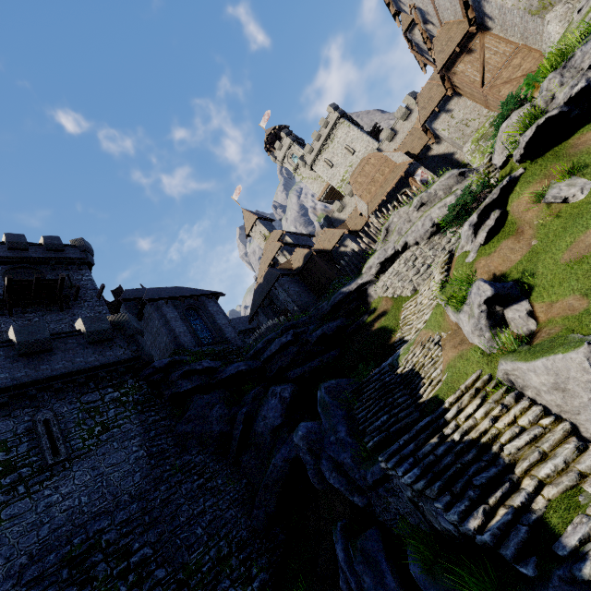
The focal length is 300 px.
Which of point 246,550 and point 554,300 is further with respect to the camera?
point 246,550

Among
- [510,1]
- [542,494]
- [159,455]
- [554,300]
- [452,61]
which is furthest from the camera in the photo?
[452,61]

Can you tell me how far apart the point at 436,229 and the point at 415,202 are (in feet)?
7.81

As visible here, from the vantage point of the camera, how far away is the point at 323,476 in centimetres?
1255

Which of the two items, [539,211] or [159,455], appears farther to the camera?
[159,455]

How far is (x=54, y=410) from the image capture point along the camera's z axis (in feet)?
47.3

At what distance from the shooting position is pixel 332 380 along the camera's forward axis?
51.7 feet

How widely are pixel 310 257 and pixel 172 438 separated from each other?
66.7 feet

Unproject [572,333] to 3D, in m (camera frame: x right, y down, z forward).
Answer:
(6.51, 0.90, 6.94)

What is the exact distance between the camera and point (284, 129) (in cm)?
6281

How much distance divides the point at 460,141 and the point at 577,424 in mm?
25217

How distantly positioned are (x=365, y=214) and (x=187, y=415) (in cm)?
2396

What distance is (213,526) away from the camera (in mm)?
13742

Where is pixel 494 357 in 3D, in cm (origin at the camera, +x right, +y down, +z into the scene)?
(581, 182, 863)

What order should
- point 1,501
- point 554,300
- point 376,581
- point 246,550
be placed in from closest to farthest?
1. point 554,300
2. point 376,581
3. point 1,501
4. point 246,550

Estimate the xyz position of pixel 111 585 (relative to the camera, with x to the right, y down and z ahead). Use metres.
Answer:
(-6.80, 10.73, 10.91)

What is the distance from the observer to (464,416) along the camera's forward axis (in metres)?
8.16

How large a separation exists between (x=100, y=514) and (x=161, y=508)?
2400 mm

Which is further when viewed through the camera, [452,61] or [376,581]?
[452,61]

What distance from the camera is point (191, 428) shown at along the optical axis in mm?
16688

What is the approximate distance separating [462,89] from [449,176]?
10.3 m

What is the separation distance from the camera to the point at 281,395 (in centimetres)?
1717

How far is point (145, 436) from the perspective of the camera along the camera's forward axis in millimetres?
15648
